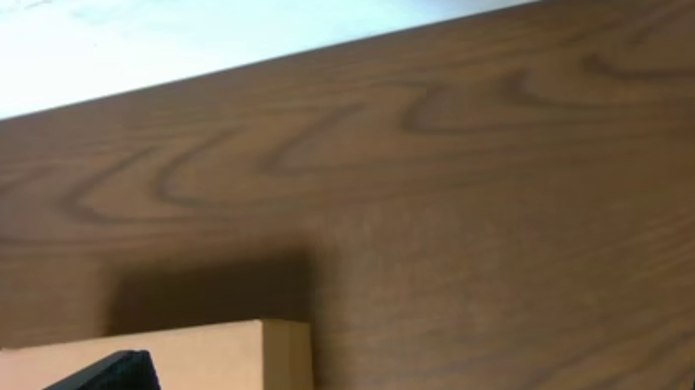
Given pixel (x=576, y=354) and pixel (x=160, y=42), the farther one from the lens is pixel (x=160, y=42).
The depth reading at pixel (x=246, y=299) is 49.8 cm.
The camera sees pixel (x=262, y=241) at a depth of 50.8 cm.
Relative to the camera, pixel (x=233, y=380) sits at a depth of 37.5 cm.
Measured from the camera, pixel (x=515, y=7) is 50.0 cm away.
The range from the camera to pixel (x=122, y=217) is 55.3 cm.
